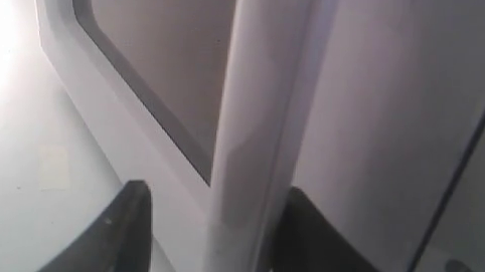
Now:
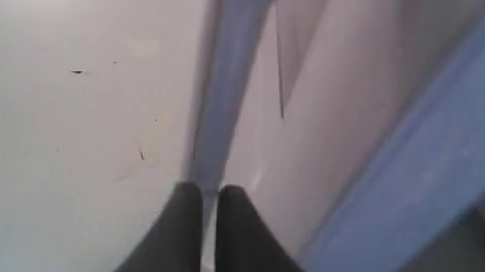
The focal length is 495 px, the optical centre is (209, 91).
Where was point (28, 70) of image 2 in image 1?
out of view
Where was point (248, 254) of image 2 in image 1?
on the gripper
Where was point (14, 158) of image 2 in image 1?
out of view
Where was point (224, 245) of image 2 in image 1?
on the gripper
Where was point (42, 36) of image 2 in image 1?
out of view
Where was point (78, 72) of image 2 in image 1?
out of view
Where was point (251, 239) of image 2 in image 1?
on the gripper
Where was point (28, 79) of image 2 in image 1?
out of view
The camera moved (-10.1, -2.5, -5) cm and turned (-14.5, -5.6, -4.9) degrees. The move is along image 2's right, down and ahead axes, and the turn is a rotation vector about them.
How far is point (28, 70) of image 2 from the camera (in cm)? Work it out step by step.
In image 1: out of view, so can't triangulate
Depth by eye ≈ 35.4 cm
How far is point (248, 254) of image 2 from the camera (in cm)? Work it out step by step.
In image 1: it moves with the camera, so can't triangulate
Depth by eye ≈ 8.5 cm
